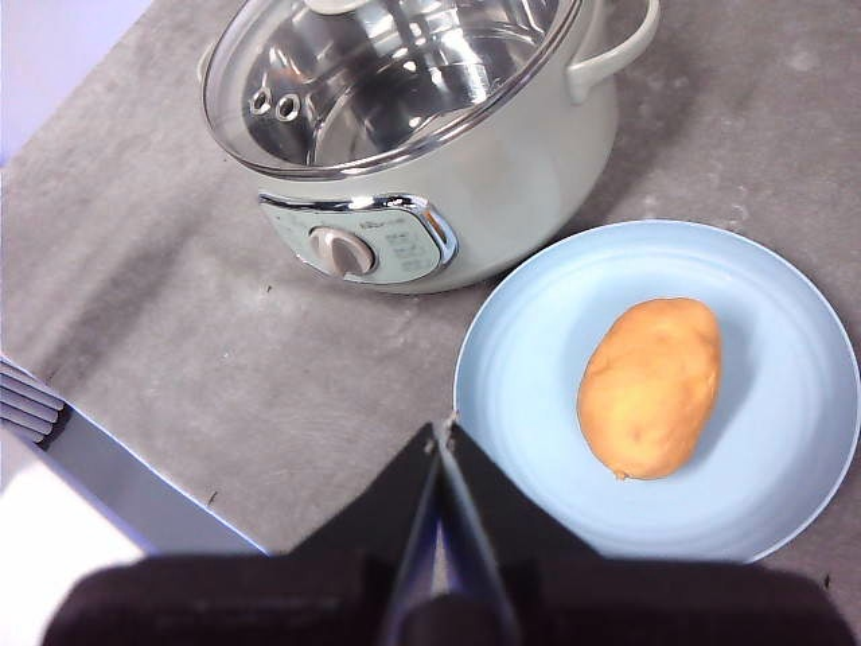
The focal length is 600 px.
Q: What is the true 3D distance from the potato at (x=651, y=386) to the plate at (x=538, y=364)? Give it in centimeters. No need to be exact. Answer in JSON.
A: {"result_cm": 9}
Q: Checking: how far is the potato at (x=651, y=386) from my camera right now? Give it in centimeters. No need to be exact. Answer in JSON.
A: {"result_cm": 28}
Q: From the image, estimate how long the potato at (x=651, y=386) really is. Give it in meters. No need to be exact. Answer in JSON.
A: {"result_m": 0.09}
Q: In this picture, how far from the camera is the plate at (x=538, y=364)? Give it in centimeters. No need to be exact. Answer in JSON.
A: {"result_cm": 37}
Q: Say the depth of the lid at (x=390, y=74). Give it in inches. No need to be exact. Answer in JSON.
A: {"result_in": 18}
